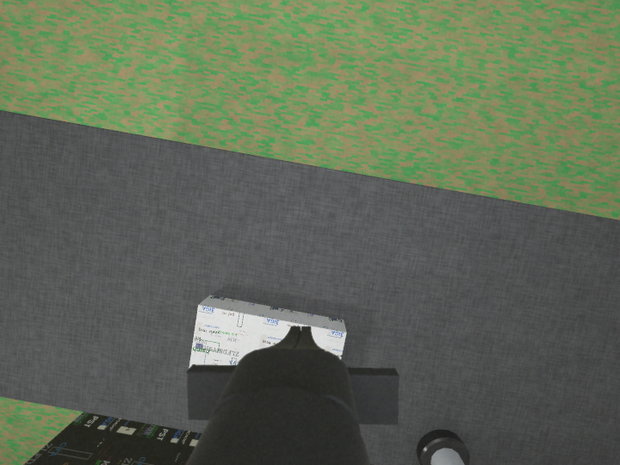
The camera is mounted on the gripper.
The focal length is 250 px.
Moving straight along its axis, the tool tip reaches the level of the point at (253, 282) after twenty-eight centimetres.
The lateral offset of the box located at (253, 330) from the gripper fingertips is nine centimetres to the left.
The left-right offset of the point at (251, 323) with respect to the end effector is ten centimetres to the left.
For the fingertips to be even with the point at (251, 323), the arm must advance twenty-four centimetres.
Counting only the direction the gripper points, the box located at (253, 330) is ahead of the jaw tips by twenty-four centimetres.
